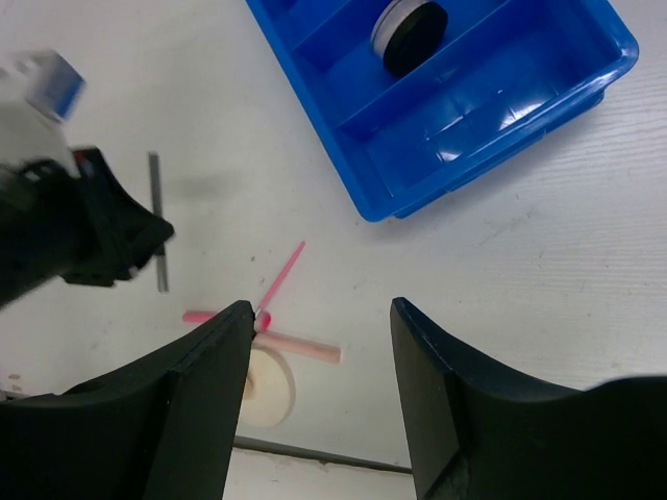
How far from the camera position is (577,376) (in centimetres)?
33.1

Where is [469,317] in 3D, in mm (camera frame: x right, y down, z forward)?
(118, 57, 364)

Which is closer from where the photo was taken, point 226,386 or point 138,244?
point 226,386

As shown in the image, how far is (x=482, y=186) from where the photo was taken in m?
0.353

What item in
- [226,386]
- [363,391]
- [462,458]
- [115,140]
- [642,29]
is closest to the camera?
[462,458]

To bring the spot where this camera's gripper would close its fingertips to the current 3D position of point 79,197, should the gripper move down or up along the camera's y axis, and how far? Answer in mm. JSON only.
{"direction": "up", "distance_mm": 54}

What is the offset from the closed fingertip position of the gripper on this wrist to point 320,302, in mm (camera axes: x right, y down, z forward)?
(-10, 31, 274)

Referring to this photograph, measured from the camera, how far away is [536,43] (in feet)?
1.059

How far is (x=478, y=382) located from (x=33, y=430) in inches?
2.57

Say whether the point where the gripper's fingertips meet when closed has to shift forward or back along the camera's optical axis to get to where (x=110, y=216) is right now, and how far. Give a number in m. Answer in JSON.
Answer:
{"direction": "forward", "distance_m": 0.137}

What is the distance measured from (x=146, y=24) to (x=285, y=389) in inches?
18.38

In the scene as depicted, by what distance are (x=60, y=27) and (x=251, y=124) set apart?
0.360 meters

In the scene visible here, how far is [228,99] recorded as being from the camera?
1.500ft

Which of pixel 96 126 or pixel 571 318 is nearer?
pixel 571 318

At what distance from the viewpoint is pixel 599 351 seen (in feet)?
1.061

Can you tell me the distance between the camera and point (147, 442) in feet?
0.220

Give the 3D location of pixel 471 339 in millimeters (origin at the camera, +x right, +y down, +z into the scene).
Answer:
(120, 76, 364)

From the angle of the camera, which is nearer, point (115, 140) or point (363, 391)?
point (363, 391)

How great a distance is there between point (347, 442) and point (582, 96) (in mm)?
363

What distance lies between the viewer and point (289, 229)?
43.4 cm

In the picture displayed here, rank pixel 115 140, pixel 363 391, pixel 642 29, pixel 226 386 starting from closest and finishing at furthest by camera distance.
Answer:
pixel 226 386 → pixel 642 29 → pixel 363 391 → pixel 115 140

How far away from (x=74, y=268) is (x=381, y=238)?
25.1 centimetres

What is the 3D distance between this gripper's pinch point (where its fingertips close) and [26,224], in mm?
196

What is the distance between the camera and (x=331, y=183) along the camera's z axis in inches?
16.20

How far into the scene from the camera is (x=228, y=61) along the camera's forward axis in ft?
1.491

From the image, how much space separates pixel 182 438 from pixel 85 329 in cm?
59.9

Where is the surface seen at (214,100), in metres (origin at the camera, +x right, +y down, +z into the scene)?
(-0.138, -0.173, 0.465)
